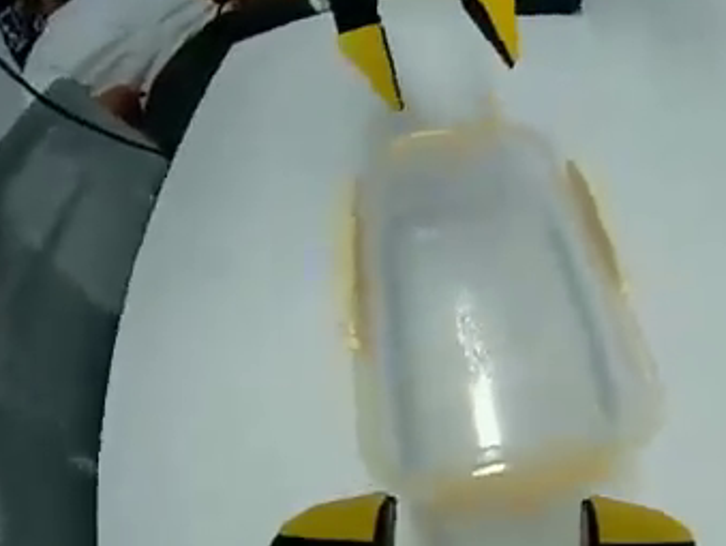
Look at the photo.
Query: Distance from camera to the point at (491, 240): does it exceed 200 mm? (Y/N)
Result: Y.
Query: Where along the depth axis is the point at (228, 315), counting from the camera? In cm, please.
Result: Looks like 30.1 cm.
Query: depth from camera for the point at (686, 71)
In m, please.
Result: About 0.325 m.
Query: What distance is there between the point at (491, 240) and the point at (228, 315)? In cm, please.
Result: The distance is about 18.3 cm.
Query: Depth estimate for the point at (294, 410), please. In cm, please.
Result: The point at (294, 410) sits about 24.7 cm away.
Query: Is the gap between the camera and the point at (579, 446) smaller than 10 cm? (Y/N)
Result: N.
